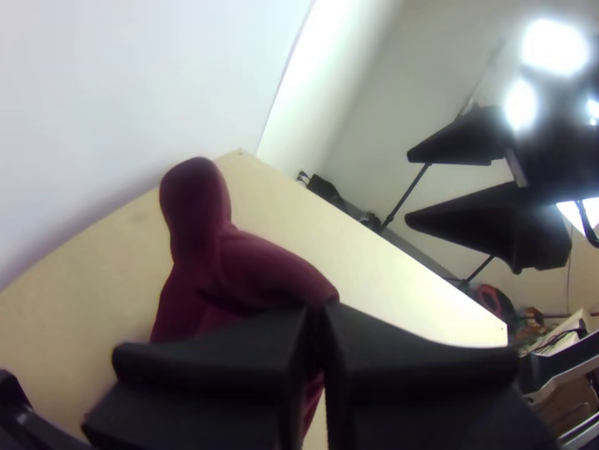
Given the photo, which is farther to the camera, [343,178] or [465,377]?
[343,178]

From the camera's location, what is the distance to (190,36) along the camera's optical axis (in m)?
0.432

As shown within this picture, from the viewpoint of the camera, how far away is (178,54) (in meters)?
0.441

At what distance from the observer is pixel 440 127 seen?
149.1 centimetres

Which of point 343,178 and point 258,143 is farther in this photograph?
point 343,178

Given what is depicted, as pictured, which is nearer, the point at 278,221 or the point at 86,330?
the point at 86,330

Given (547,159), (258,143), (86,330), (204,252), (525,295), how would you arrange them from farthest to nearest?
(525,295), (258,143), (86,330), (547,159), (204,252)

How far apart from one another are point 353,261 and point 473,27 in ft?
5.077

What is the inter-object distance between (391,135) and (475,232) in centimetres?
169.3

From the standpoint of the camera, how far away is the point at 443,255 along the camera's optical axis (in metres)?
1.899

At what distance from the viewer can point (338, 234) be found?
539 millimetres

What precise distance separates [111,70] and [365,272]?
1.823ft

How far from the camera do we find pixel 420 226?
0.553 feet

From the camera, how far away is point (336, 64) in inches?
42.60

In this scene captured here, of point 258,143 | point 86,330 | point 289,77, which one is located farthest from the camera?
point 258,143

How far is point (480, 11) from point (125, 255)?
72.64 inches

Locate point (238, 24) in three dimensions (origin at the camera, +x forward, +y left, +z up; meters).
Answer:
(0.511, 0.140, 0.441)

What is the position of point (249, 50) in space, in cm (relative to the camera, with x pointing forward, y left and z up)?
(61.0, 12.7, 43.1)

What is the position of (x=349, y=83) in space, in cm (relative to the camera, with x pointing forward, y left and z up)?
(138.1, -26.0, 75.3)

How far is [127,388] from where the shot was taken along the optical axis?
0.127 ft

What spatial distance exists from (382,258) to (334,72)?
0.931 meters

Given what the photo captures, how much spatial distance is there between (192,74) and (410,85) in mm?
1375

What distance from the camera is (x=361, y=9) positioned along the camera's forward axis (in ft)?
2.947
